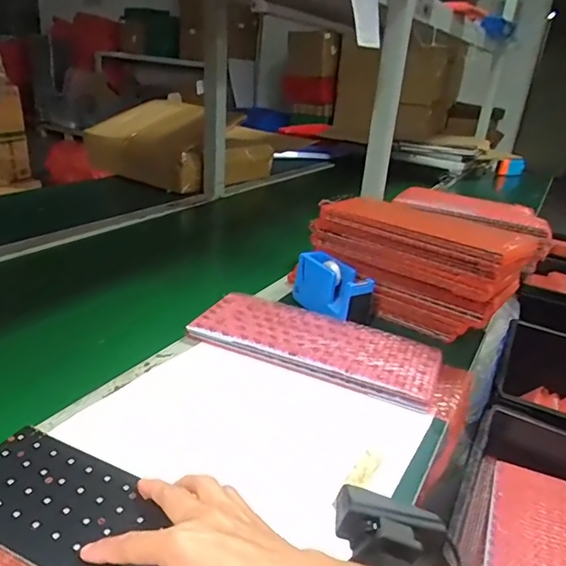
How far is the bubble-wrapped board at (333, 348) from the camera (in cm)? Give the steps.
Edges: (192, 321), (448, 402)
Real size: about 34.3 cm
Size in pixels = sqrt((448 - 192)^2 + (402 - 321)^2) = 269 px
Focal length: about 500 px
Distance from the camera = focal length * real size / size in pixels = 500 * 34.3 / 269 = 63.8 cm
